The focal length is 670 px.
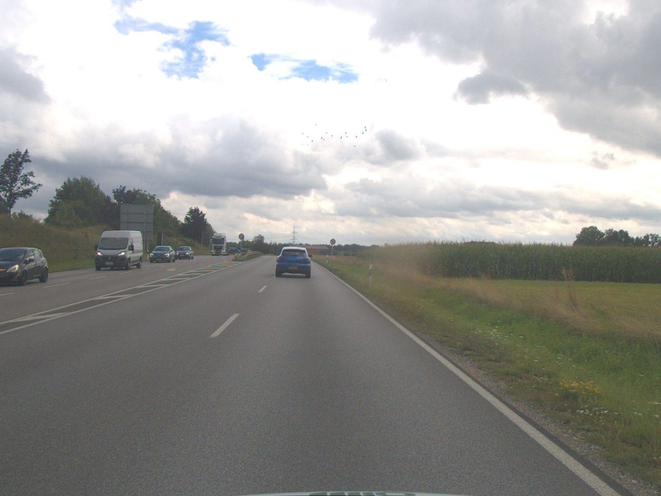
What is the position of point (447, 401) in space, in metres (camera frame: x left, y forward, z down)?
(-1.21, 6.93, 1.52)

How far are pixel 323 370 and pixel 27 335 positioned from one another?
20.0 feet

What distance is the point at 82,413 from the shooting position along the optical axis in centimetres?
612

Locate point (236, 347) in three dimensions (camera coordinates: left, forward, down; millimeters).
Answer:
(1464, 10331, 1467)

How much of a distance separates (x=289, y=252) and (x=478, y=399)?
92.9 ft

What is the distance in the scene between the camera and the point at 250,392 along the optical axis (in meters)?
7.19

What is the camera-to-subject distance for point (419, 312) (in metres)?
17.2

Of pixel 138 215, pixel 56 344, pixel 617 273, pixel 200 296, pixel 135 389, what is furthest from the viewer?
pixel 138 215

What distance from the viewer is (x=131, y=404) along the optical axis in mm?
6463

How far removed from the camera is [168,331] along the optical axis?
1214 cm

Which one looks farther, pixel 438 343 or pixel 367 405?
pixel 438 343

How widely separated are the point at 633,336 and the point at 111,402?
348 inches

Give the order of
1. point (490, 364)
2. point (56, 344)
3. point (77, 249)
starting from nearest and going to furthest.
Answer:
point (490, 364) < point (56, 344) < point (77, 249)

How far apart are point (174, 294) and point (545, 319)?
11646mm

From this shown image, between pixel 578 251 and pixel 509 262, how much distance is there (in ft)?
18.6

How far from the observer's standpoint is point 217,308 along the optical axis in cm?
1707

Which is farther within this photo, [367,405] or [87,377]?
[87,377]

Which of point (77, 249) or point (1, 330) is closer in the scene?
point (1, 330)

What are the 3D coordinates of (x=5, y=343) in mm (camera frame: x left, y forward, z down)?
(5227, 10706, 1464)

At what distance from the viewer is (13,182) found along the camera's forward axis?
1901 inches

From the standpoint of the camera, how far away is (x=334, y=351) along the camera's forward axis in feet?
33.6

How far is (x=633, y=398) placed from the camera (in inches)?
297

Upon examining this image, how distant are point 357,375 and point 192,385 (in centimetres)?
208
